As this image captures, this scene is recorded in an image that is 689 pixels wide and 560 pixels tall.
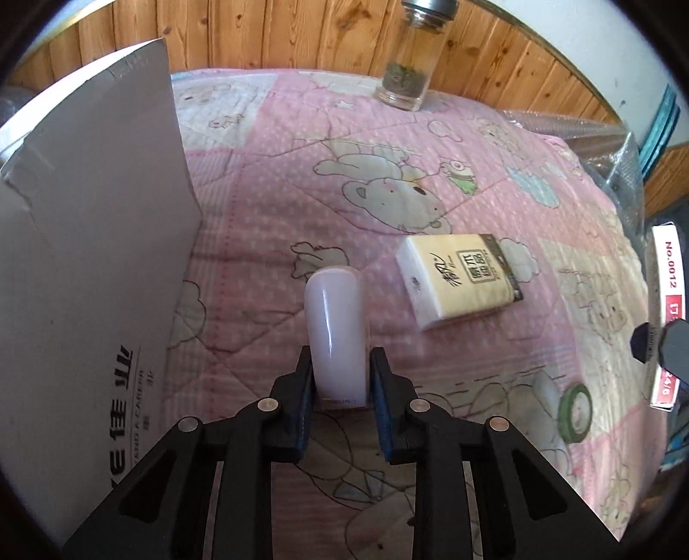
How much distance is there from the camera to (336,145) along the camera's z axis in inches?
8.52

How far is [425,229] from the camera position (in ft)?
0.60

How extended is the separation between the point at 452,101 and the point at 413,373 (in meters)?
0.46

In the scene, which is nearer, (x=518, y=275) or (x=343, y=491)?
(x=343, y=491)

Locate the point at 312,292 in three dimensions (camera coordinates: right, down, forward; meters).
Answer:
(-0.010, 0.002, 0.098)

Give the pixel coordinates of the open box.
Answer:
[94, 224]

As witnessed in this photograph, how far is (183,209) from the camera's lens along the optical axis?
123 millimetres

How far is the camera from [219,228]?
155 millimetres

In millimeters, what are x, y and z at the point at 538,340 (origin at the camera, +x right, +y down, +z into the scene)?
(149, 41, 157)

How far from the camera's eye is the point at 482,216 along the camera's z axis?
8.19 inches

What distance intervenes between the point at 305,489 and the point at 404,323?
10.4cm

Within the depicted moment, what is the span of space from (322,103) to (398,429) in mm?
322

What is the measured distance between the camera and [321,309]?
9.7 cm

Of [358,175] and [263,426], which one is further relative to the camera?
[358,175]

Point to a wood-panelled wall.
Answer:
[301,38]

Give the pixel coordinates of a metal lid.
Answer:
(432, 7)

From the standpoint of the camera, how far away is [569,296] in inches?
7.38

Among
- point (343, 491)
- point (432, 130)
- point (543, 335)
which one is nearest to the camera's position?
point (343, 491)

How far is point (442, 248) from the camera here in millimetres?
145

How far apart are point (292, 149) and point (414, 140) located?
0.13 metres
